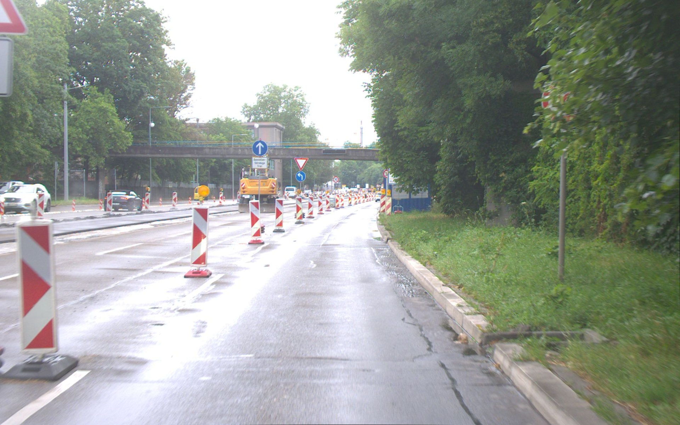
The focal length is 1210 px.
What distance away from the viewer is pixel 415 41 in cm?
3289

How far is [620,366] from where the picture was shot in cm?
893

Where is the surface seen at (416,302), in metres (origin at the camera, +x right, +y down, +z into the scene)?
(1.07, 1.28, 16.60)

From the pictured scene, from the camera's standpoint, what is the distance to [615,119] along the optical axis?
8311 mm

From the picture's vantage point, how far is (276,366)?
10.5 meters

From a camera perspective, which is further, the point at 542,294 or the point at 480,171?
the point at 480,171

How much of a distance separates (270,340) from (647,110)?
16.8 ft

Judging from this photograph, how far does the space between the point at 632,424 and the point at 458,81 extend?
2810 cm

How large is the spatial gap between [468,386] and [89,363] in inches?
130

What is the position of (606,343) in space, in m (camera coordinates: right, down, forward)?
(2.47, 1.23, 11.12)

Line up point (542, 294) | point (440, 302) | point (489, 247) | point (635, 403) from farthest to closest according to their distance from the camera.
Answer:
point (489, 247) > point (440, 302) > point (542, 294) > point (635, 403)

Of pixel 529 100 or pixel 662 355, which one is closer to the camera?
pixel 662 355

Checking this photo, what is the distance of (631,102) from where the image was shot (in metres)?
8.81

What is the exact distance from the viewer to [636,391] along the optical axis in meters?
8.08

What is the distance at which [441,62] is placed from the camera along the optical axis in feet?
116

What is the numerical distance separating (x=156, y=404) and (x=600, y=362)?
331 cm

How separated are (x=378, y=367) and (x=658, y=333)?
234cm

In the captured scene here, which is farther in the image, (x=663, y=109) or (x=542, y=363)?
(x=542, y=363)

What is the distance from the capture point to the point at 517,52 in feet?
109

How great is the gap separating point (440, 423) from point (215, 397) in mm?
1871

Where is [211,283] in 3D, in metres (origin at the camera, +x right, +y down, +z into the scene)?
(-2.02, 1.19, 19.43)

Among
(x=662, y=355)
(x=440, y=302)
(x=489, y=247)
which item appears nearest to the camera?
(x=662, y=355)

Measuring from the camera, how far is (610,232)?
2234 cm
